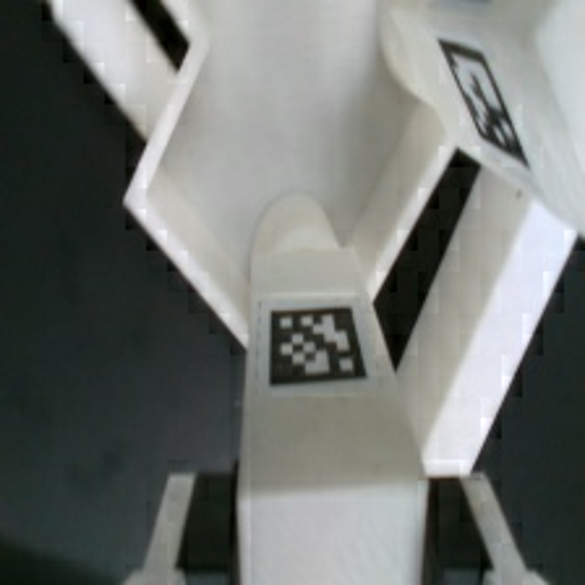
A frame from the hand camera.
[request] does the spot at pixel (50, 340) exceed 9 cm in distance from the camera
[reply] Yep.
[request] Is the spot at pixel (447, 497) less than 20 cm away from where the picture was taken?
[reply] Yep.
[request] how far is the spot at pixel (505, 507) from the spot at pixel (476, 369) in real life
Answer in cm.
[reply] 8.0 cm.
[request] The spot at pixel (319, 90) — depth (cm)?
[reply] 14.7 cm.
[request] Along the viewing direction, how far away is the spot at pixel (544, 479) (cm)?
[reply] 20.3 cm.
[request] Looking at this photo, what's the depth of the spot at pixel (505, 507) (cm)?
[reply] 20.3 cm.
